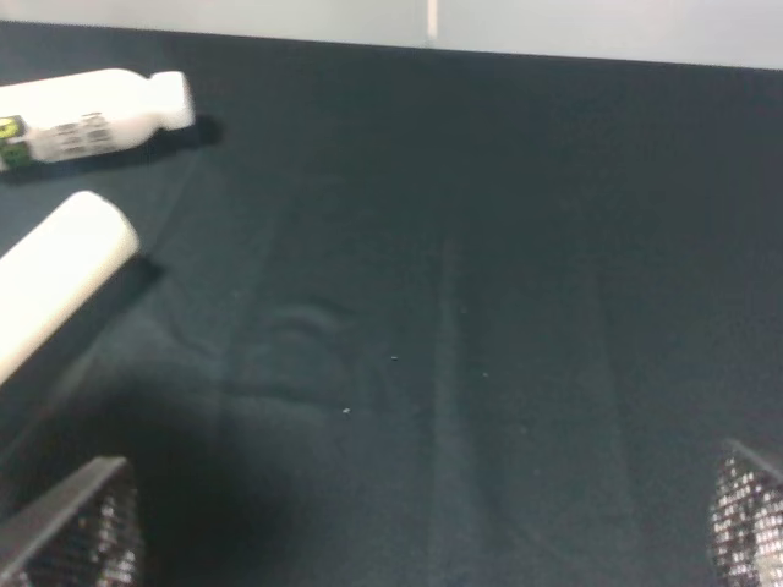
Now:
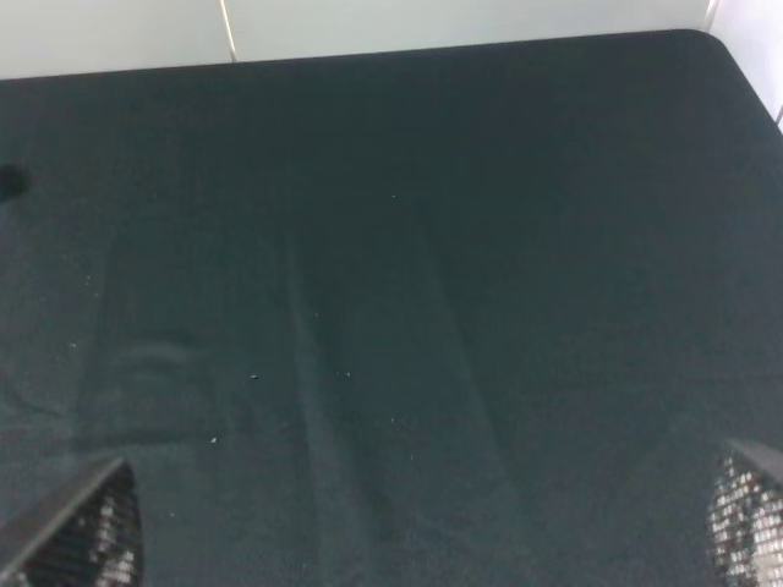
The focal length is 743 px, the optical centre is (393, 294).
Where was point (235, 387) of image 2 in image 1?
[374, 363]
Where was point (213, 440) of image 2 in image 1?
[346, 411]
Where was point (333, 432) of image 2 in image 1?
[461, 428]
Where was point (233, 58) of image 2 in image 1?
[427, 42]
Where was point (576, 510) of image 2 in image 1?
[703, 566]
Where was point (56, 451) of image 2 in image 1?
[204, 389]
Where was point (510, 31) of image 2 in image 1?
[718, 50]
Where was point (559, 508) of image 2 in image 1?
[685, 559]
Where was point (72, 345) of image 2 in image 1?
[234, 294]
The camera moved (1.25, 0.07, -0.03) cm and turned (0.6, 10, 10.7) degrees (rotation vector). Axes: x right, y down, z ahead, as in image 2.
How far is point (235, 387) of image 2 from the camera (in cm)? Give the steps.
In image 1: (374, 363)
Lens distortion: small
With the camera's turn undone = (374, 363) rotated by (-0.6, -10, -10.7) degrees = (257, 387)
Shift in x = 257 - 235 = 22 px
Pixels from centre = 257 - 393 = -136 px
Depth = (focal length * move right - pixels from centre * move ahead) / shift = (743 * 1.25 - (-136) * (-0.03)) / 22 = (928.75 - 4.08) / 22 = 924.67 / 22 = 42.0 cm
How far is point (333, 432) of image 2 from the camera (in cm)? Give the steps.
In image 1: (461, 428)
Lens distortion: small
With the camera's turn undone = (461, 428) rotated by (-0.6, -10, -10.7) degrees = (356, 433)
Shift in x = 356 - 333 = 23 px
Pixels from centre = 356 - 393 = -37 px
Depth = (focal length * move right - pixels from centre * move ahead) / shift = (743 * 1.25 - (-37) * (-0.03)) / 23 = (928.75 - 1.11) / 23 = 927.64 / 23 = 40.3 cm
